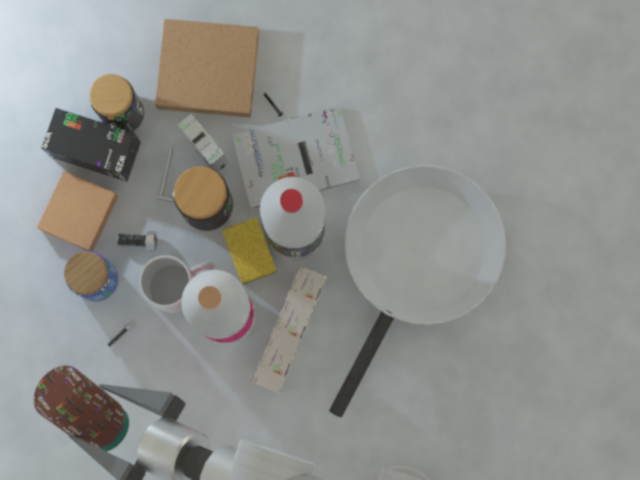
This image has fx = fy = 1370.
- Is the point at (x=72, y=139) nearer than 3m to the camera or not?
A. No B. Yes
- B
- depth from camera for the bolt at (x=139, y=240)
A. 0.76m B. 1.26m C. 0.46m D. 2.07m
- D
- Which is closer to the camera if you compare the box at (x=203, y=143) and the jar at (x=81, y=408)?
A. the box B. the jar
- B
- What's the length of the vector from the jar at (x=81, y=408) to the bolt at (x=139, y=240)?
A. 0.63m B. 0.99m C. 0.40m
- C
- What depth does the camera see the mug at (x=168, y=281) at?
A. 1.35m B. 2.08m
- B
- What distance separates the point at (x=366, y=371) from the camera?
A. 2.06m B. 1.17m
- A
